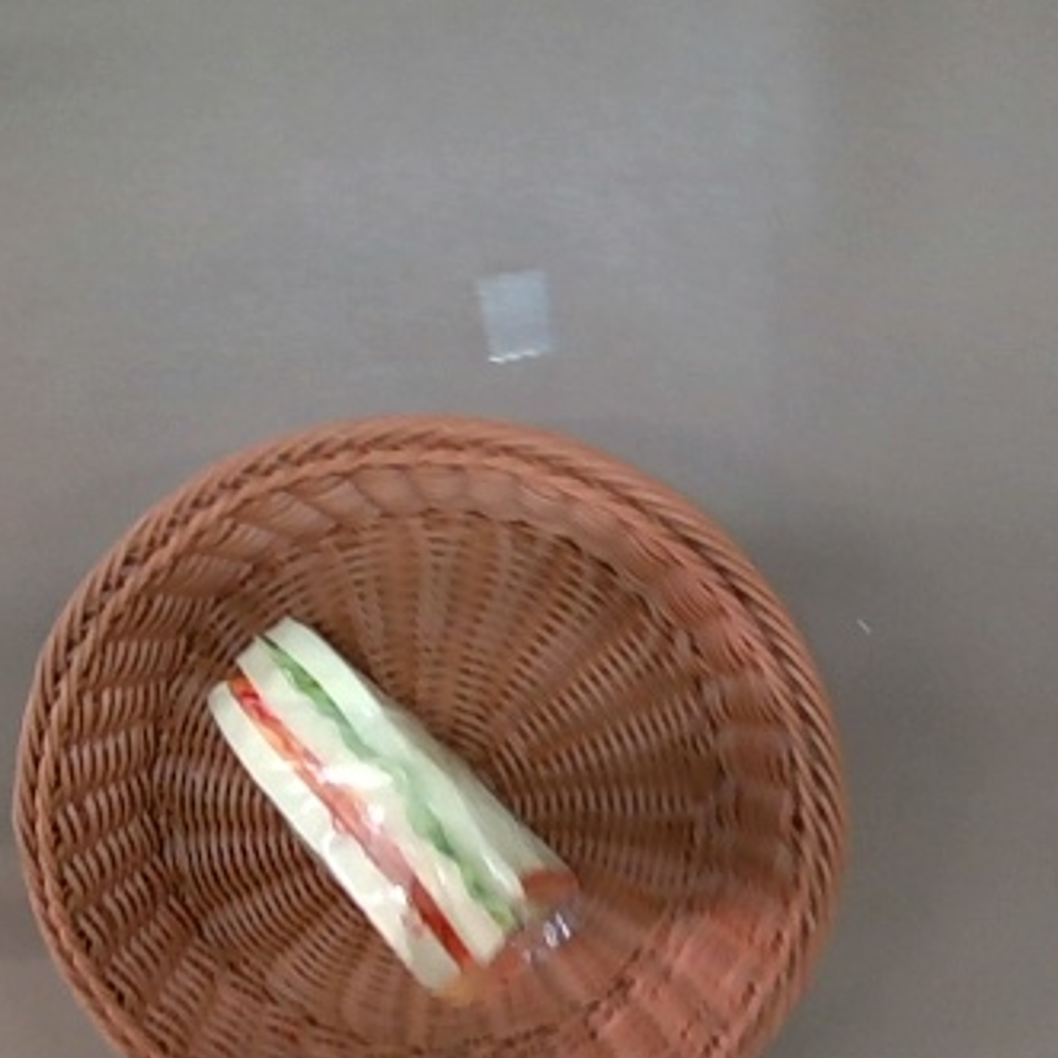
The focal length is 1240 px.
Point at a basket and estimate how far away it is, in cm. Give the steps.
Position in the image: (132, 957)
Opposite edges: (14, 805), (845, 805)
Size in pixels = 845 - 14 = 831 px
Physical size ≈ 29.8 cm
Distance from the camera = focal length × physical size / size in pixels = 1240 × 29.8 / 831 = 44.5 cm
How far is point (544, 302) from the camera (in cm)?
45.5
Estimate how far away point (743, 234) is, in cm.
44.8
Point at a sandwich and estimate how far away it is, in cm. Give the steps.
Position in the image: (388, 803)
Opposite edges: (319, 855), (432, 742)
Size in pixels = √((432 - 319)² + (855 - 742)²) = 160 px
Physical size ≈ 5.3 cm
Distance from the camera = focal length × physical size / size in pixels = 1240 × 5.3 / 160 = 41.1 cm
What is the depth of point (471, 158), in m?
0.443
